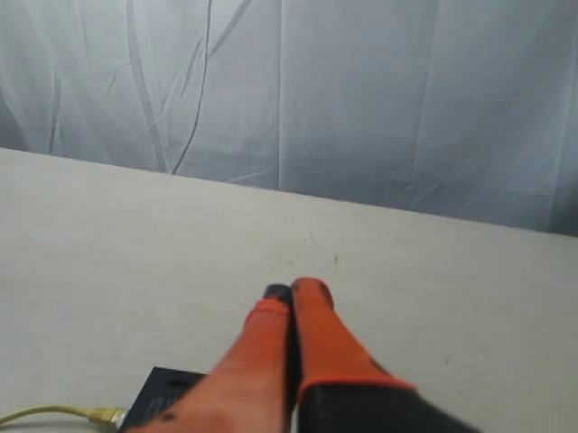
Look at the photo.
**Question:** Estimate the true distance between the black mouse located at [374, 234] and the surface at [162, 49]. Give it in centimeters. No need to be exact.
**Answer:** Not in view.

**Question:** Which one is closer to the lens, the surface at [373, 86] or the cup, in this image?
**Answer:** Cup not found.

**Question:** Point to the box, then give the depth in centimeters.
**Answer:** [166, 395], 34 centimeters

